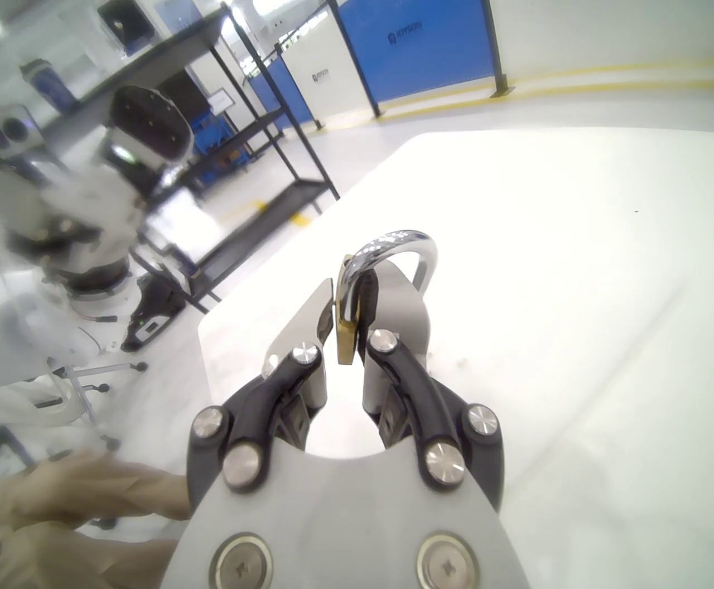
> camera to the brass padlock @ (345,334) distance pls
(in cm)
The camera is separated from the brass padlock @ (345,334) by 11.5 cm.
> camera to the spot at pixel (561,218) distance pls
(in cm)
The camera is separated from the spot at pixel (561,218) by 26.0 cm.
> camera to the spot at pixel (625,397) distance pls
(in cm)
The camera is separated from the spot at pixel (625,397) by 15.2 cm.
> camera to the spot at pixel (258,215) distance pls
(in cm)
The camera is separated from the spot at pixel (258,215) by 134.5 cm.
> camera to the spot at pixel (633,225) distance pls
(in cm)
The camera is separated from the spot at pixel (633,225) by 21.8 cm.
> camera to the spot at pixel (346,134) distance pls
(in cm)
The camera is separated from the spot at pixel (346,134) by 314.9 cm.
